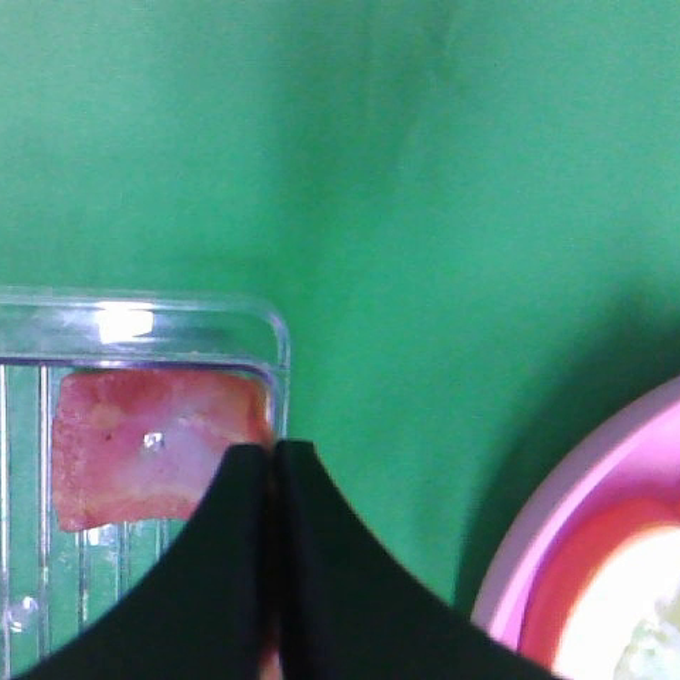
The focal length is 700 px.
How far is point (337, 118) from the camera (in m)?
0.18
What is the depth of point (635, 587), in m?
0.18
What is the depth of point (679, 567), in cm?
18.2
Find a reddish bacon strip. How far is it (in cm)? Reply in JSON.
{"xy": [133, 446], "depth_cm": 18.9}
